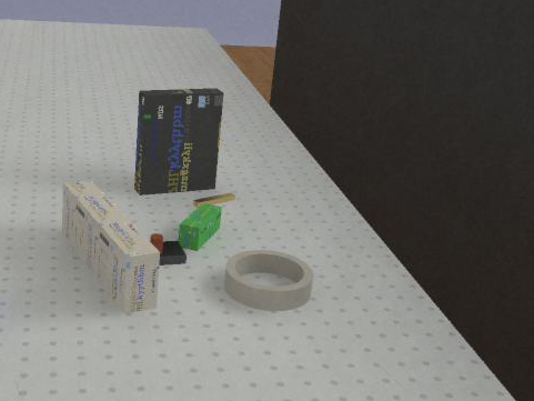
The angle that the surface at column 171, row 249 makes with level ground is 0 deg.
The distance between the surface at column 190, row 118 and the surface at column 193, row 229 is 0.20 m.
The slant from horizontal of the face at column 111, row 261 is 90 deg.
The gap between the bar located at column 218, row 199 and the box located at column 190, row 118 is 0.03 m.
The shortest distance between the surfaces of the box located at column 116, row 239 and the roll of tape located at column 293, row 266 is 0.09 m.
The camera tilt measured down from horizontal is 22 deg.
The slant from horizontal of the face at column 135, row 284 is 90 deg.
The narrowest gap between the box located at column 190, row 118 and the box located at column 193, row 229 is 0.11 m.
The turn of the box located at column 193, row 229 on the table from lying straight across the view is 72 deg.
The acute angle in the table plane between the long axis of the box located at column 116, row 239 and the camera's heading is 33 deg.
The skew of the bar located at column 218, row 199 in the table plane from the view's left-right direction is 39 deg.
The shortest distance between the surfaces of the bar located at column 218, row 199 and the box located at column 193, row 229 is 0.05 m.
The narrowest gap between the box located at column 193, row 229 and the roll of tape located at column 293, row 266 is 0.06 m.
